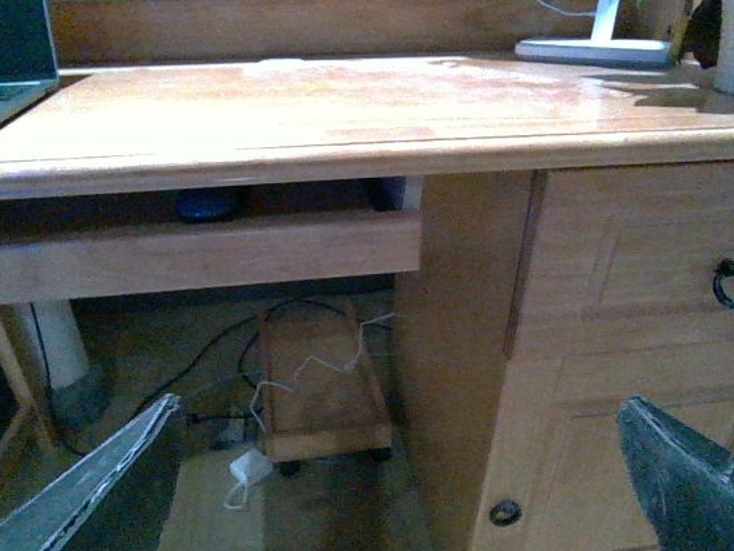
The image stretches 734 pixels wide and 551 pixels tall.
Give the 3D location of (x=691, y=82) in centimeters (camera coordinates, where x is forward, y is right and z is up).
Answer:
(61.0, 36.4, 21.6)

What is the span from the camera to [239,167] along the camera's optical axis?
379 millimetres

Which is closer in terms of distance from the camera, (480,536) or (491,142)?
(491,142)

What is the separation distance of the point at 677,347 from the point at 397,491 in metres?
0.617

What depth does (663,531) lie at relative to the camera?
88 millimetres

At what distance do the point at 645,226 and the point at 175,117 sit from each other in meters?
0.426

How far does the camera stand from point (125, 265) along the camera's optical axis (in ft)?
1.219

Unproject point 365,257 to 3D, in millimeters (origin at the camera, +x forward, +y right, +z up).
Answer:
(401, -1, 13)

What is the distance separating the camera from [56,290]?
1.208ft

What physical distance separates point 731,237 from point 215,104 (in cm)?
49.8

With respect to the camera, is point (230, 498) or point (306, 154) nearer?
point (306, 154)

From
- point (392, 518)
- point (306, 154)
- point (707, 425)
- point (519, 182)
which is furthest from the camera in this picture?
point (392, 518)

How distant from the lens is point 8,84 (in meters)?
0.556

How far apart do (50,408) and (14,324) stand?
215 mm

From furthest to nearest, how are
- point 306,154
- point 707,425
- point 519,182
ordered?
1. point 707,425
2. point 519,182
3. point 306,154

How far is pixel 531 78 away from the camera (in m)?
0.639

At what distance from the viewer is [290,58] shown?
812mm

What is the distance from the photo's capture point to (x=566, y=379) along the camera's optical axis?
1.815 feet

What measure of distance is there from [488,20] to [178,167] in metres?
0.653

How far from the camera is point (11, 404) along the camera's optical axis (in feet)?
3.605

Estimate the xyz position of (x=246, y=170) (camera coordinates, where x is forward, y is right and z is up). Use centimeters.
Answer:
(38.1, -8.6, 7.5)

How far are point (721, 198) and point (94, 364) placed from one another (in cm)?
122.6

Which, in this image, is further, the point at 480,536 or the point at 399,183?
the point at 480,536
